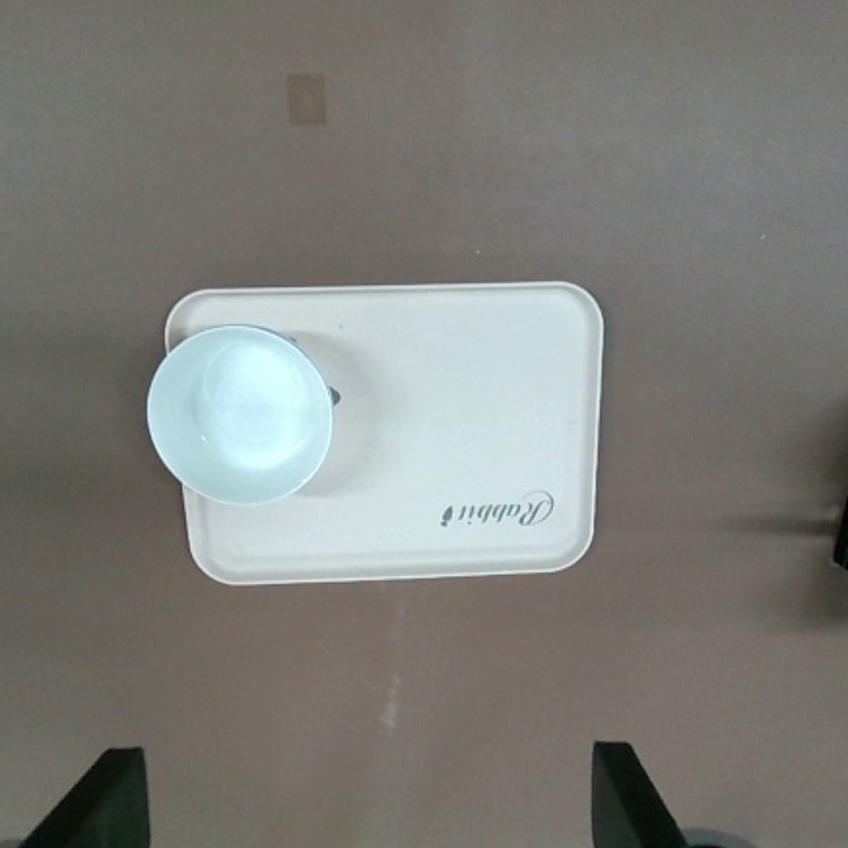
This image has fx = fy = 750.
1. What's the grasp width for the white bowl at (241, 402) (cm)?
around 11.8cm
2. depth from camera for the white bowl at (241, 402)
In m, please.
around 0.526m
